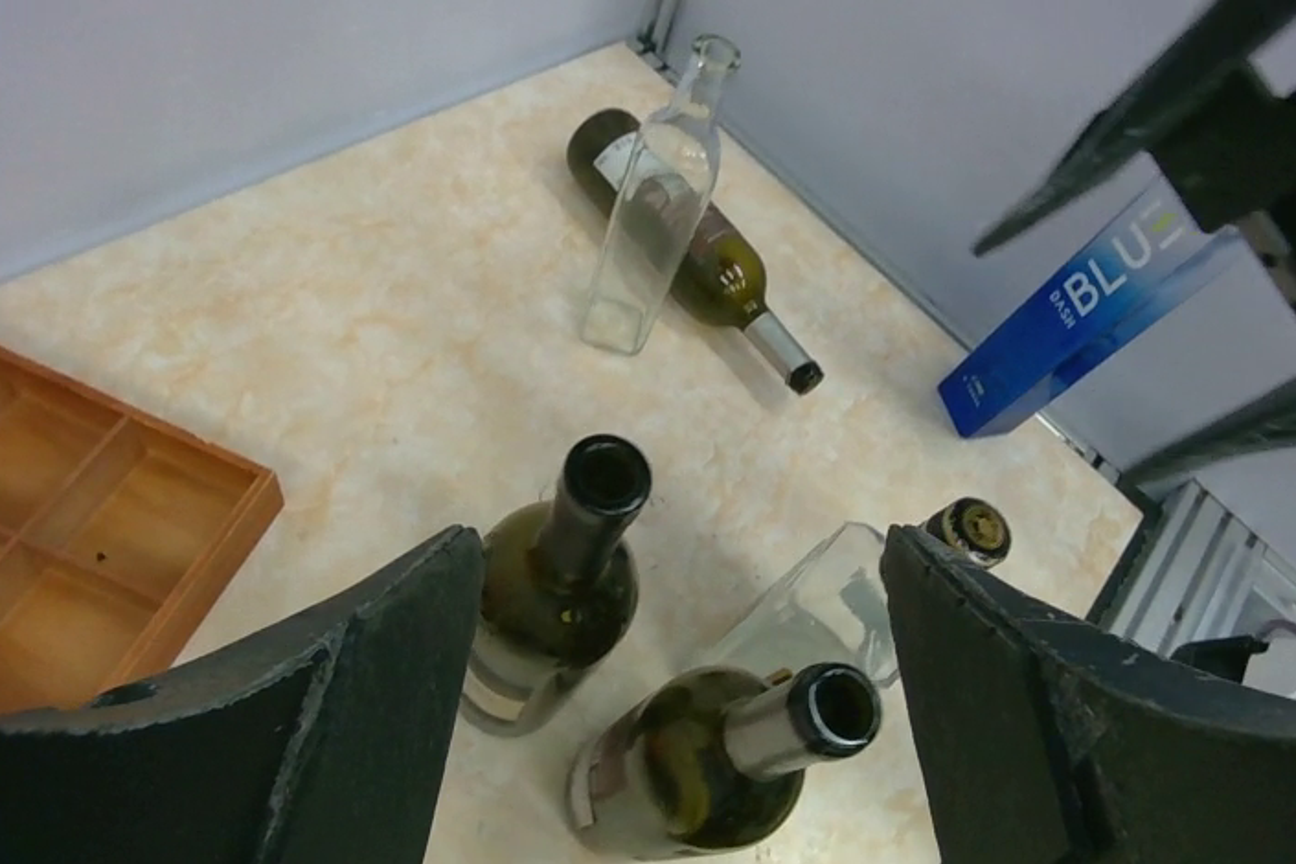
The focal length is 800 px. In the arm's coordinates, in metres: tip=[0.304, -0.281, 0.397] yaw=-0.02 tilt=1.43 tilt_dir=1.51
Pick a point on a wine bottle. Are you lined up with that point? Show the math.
Wine bottle: pixel (686, 780)
Going straight down, the gripper lands at: (508, 809)
Offset right in the picture: about 0.053 m
Offset up in the picture: about -0.011 m (measured parallel to the ground, though from here the point appears above the landing spot)
Picture right, in the arm's axes = (cos(yaw), sin(yaw)) = (cos(-0.02), sin(-0.02)) = (1.000, -0.020)
Picture up, in the arm's axes = (-sin(yaw), cos(yaw)) = (0.020, 1.000)
Move = offset right * picture right + offset up * picture up = 0.053 * (1.000, -0.020) + (-0.011) * (0.020, 1.000) = (0.053, -0.012) m
Target = tip + move = (0.304, -0.281) + (0.053, -0.012) = (0.357, -0.293) m
Distance to move = sqrt(0.053^2 + (-0.012)^2) = 0.054 m
Lined up (within 0.02 m)? 0.054 >= 0.02, so no
